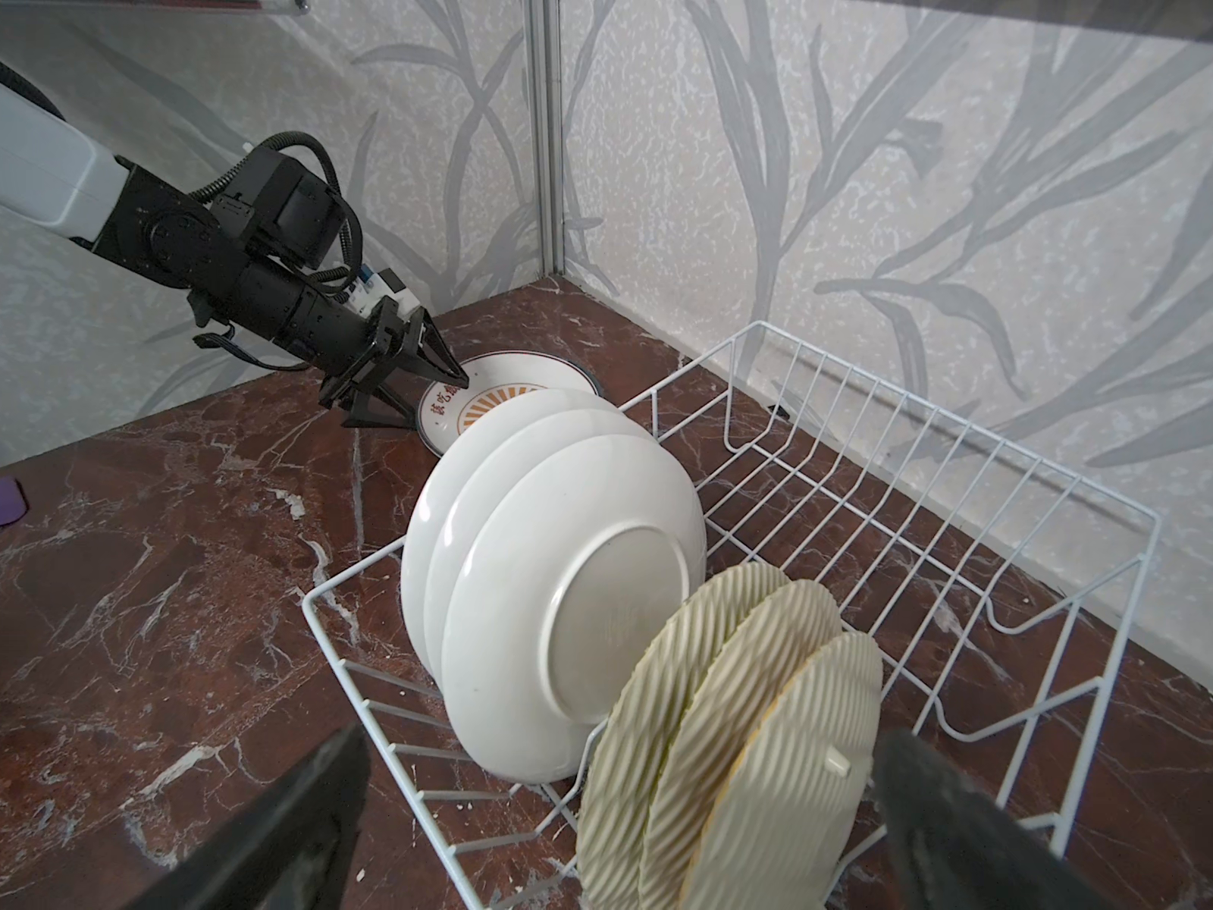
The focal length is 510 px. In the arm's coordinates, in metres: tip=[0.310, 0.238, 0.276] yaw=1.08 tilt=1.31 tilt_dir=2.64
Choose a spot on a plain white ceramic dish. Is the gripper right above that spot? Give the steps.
Plain white ceramic dish: at (584, 563)
Spot straight below the gripper: below the picture
Error right in the picture ≈ -0.013 m
Error up in the picture ≈ 0.129 m
Picture right, in the arm's axes = (cos(yaw), sin(yaw)) = (cos(1.08), sin(1.08)) = (0.471, 0.882)
Picture up, in the arm's axes = (-sin(yaw), cos(yaw)) = (-0.882, 0.471)
Move = error right × picture right + error up × picture up = -0.013 × (0.471, 0.882) + 0.129 × (-0.882, 0.471) = (-0.120, 0.049) m
Goal = tip + move = (0.310, 0.238) + (-0.120, 0.049) = (0.190, 0.287) m
Length of the move = √((-0.120)² + 0.049²) = 0.130 m
Lined up (within 0.02 m)? 0.130 ≥ 0.02, so no
